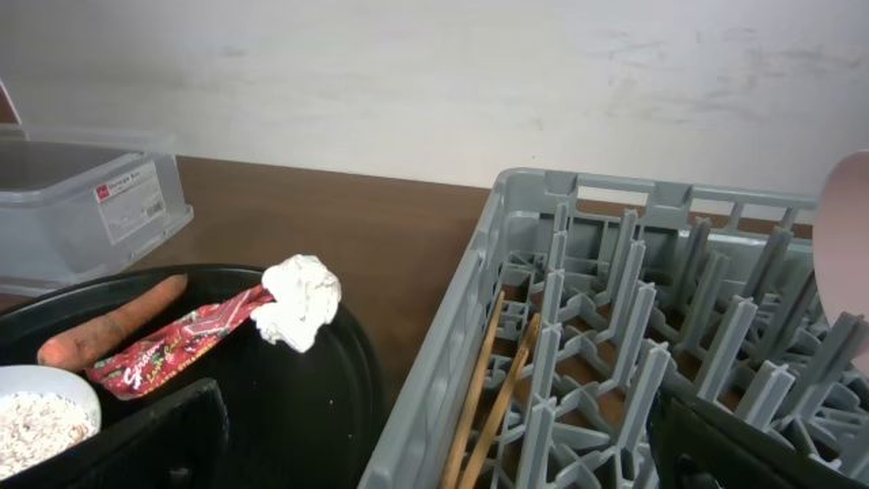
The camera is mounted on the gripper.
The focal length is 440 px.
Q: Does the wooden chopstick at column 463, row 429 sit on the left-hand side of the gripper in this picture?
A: no
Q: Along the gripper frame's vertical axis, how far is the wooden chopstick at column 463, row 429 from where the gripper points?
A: down by 135 millimeters
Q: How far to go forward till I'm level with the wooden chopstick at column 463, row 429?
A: 116 millimeters
